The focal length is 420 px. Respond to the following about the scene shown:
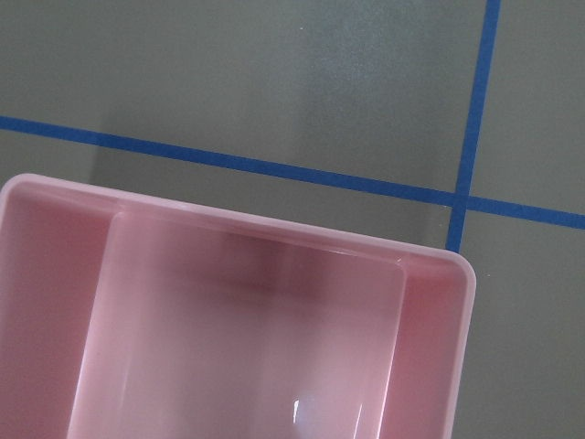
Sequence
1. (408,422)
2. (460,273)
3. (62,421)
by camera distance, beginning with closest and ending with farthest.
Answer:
1. (460,273)
2. (408,422)
3. (62,421)

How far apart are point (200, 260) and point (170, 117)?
11.2 centimetres

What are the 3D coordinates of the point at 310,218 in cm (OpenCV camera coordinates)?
(1.2, 0.0, 31.6)

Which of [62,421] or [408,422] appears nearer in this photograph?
[408,422]

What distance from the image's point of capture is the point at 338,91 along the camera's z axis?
0.320 meters

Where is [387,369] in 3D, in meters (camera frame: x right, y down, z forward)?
(0.067, 0.109, 0.305)

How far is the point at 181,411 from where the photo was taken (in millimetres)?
310

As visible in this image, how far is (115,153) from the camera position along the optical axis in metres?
0.326

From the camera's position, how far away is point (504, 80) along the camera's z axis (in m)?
0.314

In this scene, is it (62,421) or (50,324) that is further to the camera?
(62,421)

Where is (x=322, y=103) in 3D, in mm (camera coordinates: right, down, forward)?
(22, -87, 320)

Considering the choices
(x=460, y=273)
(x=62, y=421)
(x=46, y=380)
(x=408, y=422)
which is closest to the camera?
(x=460, y=273)

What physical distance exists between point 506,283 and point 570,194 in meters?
0.080

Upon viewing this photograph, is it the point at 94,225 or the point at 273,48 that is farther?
the point at 273,48

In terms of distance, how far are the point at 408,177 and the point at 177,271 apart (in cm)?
18.5

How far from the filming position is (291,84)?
323 millimetres

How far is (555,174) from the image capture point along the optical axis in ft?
1.013

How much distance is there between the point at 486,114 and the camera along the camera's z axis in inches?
12.35

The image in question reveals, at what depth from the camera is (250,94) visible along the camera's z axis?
1.062 ft

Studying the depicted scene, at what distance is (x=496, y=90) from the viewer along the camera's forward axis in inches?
12.37

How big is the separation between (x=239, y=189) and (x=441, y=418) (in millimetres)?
200

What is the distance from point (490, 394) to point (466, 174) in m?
0.160

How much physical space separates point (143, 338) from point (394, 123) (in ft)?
0.808
